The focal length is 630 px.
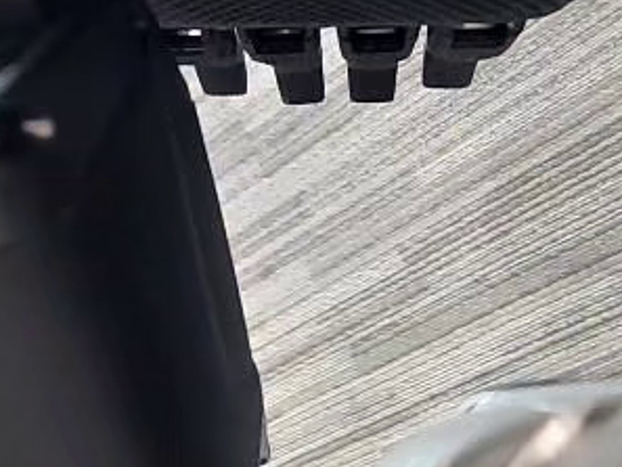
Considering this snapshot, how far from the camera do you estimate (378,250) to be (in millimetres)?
675

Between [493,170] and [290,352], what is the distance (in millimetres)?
301

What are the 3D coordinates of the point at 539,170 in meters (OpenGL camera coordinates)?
(0.218, 0.060, -0.597)

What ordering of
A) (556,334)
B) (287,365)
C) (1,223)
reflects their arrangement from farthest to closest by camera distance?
1. (287,365)
2. (556,334)
3. (1,223)

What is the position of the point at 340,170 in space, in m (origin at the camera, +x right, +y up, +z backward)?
(0.034, 0.070, -0.700)

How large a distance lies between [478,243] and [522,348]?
105mm

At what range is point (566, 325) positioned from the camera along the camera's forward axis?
582mm

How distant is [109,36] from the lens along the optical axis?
0.173 ft

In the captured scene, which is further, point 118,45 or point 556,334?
point 556,334

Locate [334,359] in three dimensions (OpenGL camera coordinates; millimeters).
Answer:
(26, -135, -696)

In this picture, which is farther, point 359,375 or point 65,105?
point 359,375

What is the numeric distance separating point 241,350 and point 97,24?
0.145 feet

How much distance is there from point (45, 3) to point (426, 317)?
624 mm

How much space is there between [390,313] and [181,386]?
617 millimetres

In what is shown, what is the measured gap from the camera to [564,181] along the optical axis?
58.6 cm

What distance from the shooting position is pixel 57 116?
46mm

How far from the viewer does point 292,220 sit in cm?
72.9

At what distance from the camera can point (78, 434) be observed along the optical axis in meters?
0.052

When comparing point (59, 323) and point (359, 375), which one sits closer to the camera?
point (59, 323)

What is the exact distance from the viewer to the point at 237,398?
73 millimetres

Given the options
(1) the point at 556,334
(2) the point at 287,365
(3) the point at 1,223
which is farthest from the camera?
(2) the point at 287,365

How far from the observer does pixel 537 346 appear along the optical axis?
59.4cm
